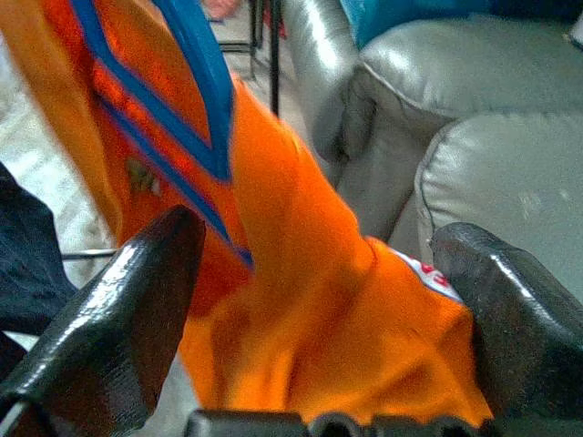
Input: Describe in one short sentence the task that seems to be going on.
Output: The gripper seems to be handling a piece of orange fabric, perhaps to fold or move it.
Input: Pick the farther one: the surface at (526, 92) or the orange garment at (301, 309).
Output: The surface at (526, 92).
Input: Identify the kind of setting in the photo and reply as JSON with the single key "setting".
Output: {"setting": "living room"}
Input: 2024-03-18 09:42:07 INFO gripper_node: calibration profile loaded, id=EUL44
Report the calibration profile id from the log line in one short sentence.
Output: The calibration profile id is EUL44.
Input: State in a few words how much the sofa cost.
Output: Can't tell from the photo.
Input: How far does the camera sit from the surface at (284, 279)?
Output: About 8.5 cm.
